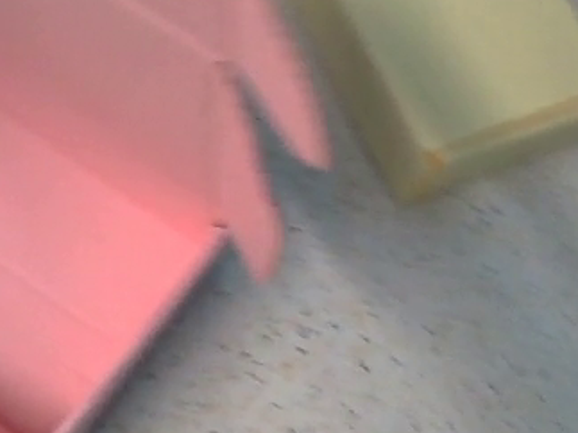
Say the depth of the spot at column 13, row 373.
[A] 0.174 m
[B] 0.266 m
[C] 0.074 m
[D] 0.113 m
B
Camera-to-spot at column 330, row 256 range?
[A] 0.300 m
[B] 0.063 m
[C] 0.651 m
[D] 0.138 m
A
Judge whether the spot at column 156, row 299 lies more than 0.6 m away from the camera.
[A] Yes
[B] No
B
